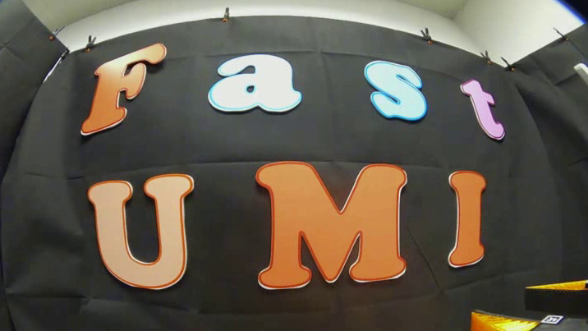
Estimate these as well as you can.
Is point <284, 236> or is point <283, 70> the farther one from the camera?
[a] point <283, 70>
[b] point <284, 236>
[a]
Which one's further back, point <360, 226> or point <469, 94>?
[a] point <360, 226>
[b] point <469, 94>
[b]
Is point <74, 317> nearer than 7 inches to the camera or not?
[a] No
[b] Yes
[a]
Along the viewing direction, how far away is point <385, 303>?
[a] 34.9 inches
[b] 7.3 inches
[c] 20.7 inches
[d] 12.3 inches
[c]
